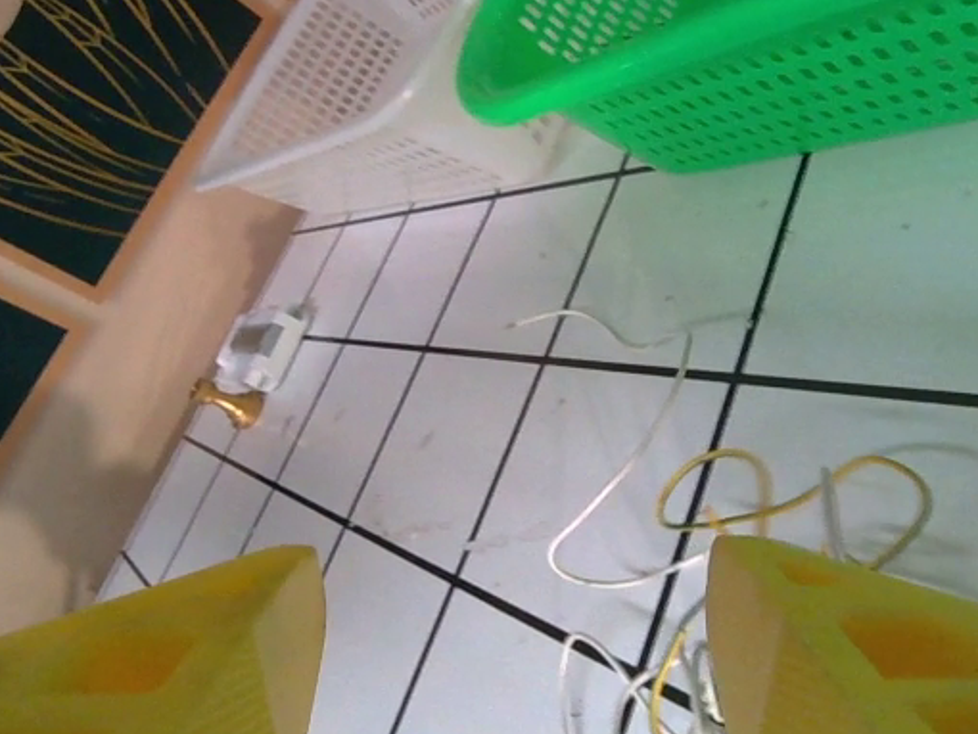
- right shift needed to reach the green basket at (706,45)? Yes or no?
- Yes
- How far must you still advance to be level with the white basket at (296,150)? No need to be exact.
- Approximately 33 centimetres
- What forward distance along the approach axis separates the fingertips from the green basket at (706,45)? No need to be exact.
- Approximately 14 centimetres
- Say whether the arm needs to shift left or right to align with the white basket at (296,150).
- Left
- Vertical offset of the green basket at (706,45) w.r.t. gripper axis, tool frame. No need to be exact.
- Up by 4 centimetres
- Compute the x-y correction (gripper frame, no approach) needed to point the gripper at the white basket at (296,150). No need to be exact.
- Left by 11 centimetres and down by 4 centimetres
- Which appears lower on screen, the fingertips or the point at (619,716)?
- The point at (619,716)
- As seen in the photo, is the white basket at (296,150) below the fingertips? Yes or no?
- No
